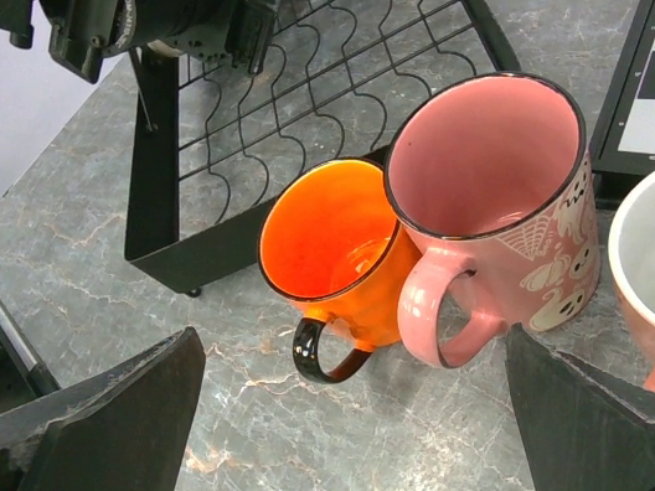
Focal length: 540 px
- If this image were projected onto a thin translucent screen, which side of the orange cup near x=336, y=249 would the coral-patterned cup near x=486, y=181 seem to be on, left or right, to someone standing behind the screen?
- left
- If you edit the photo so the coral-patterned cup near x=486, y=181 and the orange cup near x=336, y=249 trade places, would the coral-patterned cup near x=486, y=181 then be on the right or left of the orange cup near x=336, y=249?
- left
